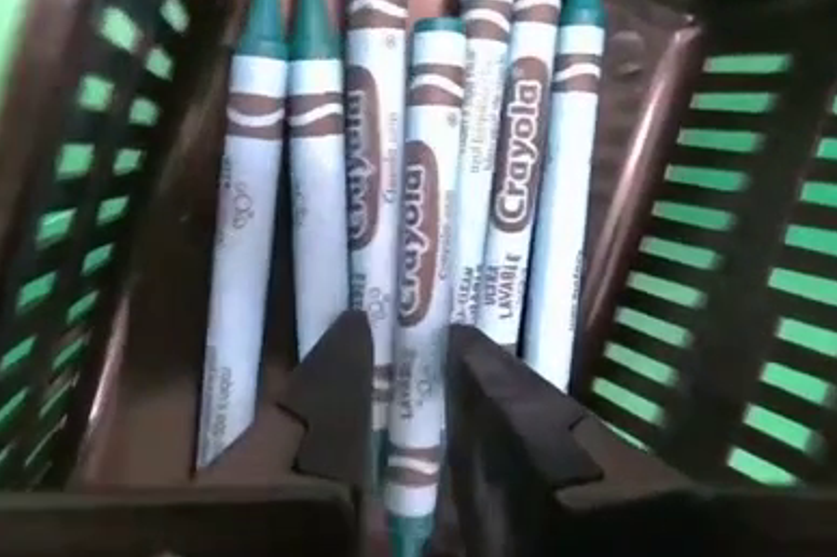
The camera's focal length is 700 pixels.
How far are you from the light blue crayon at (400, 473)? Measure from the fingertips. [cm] 2
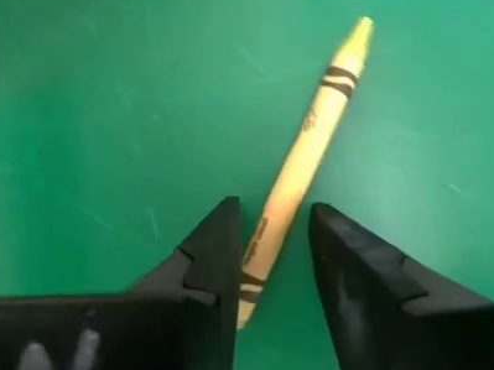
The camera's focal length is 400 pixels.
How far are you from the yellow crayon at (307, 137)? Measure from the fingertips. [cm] 2
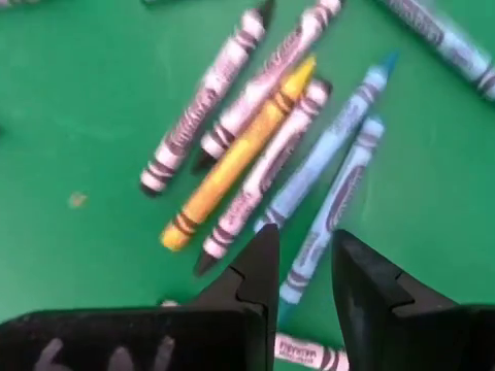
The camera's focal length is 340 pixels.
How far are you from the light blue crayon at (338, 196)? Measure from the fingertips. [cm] 3
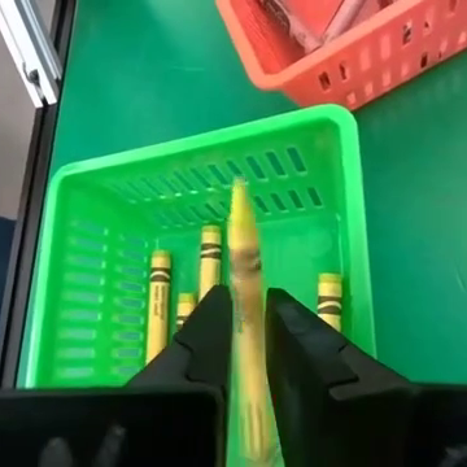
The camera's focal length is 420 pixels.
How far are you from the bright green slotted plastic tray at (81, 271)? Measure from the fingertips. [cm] 8
